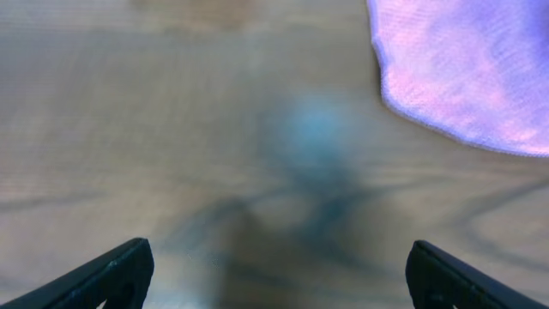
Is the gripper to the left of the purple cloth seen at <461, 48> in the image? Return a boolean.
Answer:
True
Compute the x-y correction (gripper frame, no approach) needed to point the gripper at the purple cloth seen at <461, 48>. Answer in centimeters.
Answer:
The gripper should go 19.4 cm to the right and 4.5 cm up.
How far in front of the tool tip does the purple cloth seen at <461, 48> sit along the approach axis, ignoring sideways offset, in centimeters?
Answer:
23.8 cm along the approach axis.
